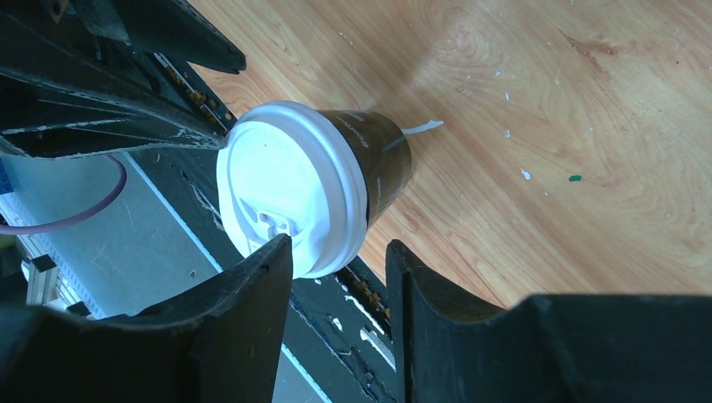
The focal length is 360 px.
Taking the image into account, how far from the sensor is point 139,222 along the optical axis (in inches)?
17.63

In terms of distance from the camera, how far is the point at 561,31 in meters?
0.183

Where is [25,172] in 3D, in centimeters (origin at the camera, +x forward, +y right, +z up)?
(58.5, -53.6, 4.4)

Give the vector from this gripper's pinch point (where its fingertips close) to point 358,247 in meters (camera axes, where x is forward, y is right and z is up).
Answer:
(0.018, 0.009, -0.004)

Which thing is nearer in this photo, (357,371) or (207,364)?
(207,364)

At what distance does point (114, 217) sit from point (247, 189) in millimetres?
397

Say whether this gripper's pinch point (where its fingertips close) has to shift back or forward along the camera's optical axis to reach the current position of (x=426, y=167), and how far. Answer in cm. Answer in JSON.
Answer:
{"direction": "forward", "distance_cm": 9.2}

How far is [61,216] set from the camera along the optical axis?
56.5cm

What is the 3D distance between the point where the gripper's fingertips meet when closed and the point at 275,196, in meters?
0.043

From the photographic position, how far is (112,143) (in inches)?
6.41

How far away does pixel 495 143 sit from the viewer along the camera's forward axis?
215 mm

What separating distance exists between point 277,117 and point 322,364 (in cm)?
27.8

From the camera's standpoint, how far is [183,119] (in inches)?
6.00

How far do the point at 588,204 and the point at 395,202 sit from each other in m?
0.118

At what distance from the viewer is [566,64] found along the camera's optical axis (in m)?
0.185

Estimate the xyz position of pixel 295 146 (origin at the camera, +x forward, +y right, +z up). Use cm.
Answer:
(15.2, -2.4, 2.2)

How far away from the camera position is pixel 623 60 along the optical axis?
174 millimetres

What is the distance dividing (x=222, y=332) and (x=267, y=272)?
35 millimetres

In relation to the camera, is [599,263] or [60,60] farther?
[599,263]

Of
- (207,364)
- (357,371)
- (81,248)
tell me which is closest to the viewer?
(207,364)

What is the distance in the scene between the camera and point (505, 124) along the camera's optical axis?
0.209m

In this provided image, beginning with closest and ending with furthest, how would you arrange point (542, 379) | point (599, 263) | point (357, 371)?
point (542, 379), point (599, 263), point (357, 371)

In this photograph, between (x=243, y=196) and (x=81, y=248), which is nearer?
(x=243, y=196)

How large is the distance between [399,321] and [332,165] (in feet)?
0.266

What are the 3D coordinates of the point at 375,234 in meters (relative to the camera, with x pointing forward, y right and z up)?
(0.278, 0.018, -0.027)

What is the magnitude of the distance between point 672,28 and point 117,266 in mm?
628

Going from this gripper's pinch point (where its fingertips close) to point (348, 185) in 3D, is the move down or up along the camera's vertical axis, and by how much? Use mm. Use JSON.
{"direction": "up", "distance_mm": 24}
